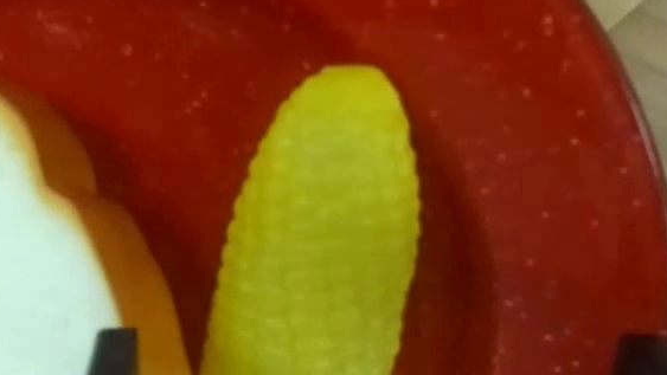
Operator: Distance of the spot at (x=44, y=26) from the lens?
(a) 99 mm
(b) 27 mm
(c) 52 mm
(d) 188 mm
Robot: d
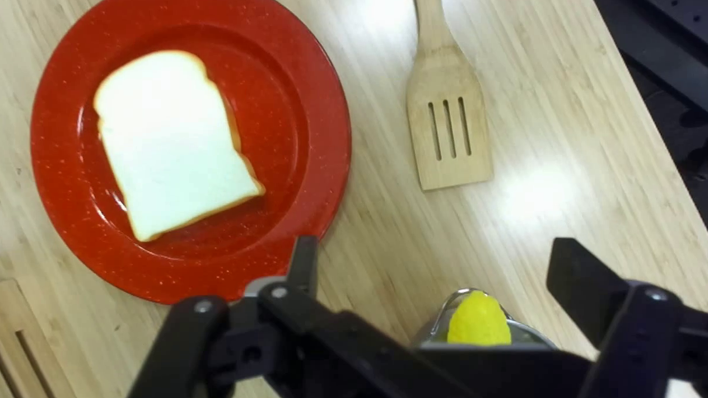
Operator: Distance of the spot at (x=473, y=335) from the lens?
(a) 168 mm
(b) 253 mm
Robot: b
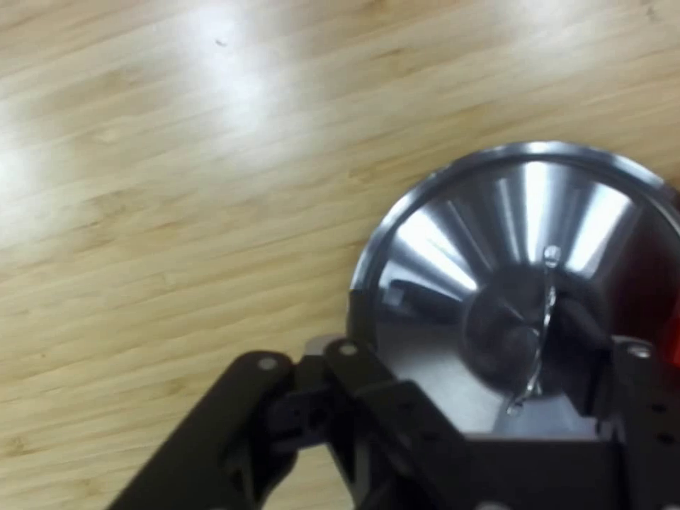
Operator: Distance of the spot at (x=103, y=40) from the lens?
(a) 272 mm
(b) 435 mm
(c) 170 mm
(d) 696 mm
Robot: c
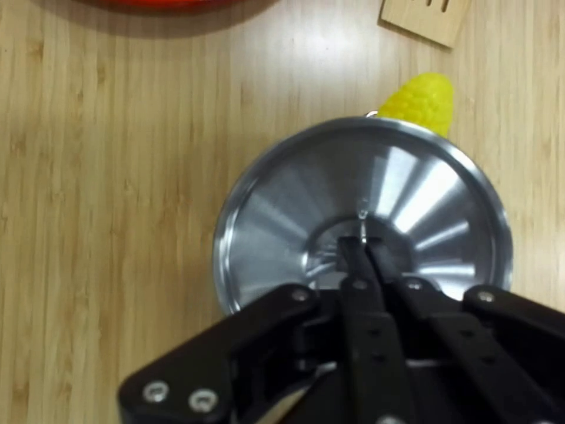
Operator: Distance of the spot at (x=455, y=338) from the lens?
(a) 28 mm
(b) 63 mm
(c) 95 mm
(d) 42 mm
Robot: c
